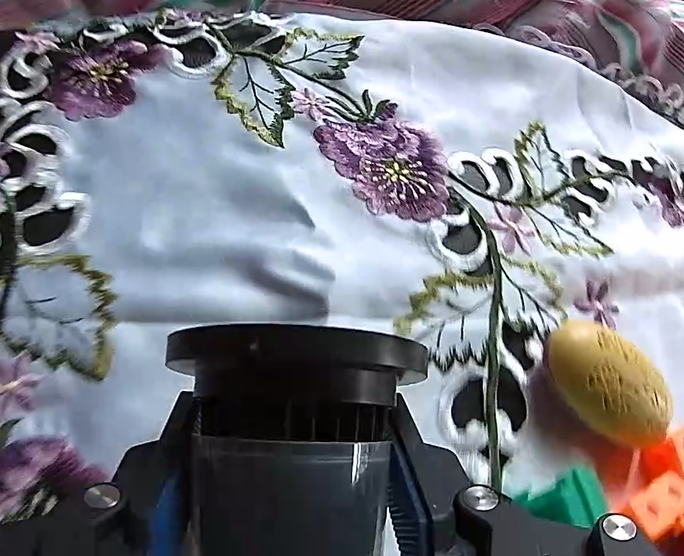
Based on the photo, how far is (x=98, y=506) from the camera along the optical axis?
0.07 m

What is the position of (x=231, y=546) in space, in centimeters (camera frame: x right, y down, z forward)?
(-2.0, 5.3, 8.2)

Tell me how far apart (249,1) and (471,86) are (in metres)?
0.19

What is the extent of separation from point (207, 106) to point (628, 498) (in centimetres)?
25.4

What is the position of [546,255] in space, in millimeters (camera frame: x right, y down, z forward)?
(98, -10, 216)

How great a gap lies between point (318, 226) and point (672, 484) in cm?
18.8

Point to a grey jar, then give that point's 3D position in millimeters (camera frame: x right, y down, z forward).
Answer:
[289, 521], at (-9, 46, 82)

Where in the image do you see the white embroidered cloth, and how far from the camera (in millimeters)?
(199, 231), 166 millimeters

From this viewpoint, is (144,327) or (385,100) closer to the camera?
(144,327)

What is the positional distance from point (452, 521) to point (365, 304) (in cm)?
10.3

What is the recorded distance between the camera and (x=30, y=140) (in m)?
0.16

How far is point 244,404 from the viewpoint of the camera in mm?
90

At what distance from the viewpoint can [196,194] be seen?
173 millimetres

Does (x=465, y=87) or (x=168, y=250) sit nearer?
(x=168, y=250)

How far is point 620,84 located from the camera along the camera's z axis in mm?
347

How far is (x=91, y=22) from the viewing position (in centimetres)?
21.1

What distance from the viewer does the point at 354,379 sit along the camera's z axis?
0.310 ft

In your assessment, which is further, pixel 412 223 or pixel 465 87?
pixel 465 87

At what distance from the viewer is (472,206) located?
216mm
